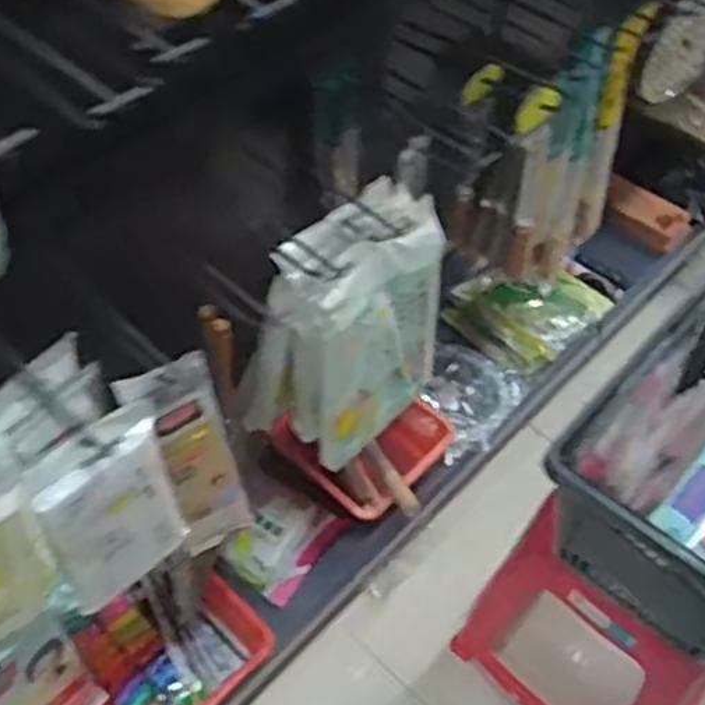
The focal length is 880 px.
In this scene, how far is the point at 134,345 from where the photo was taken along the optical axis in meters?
0.880

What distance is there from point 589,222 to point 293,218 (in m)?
0.546

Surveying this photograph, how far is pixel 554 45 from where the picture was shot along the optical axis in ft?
4.074

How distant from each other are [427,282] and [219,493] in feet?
1.216

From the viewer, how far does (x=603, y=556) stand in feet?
3.792

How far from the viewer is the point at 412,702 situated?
1.553 metres

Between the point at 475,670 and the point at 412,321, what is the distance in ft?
2.213

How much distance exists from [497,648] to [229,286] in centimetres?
84.4

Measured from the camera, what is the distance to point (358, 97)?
1.235 metres

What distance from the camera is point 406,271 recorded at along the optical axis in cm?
110.5

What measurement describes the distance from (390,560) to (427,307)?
0.587m

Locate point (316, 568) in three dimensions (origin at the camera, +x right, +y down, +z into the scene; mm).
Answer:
(-59, 349, 1434)

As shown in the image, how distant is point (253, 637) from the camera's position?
1.361 metres

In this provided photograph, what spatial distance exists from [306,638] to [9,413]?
0.749 meters

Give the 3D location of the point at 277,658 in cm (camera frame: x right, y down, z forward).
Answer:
(-12.1, 48.7, 141.7)

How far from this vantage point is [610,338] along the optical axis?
71.29 inches

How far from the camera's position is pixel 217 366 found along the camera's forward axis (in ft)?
3.390

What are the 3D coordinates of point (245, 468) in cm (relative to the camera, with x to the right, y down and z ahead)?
(-19.2, 20.6, 157.3)
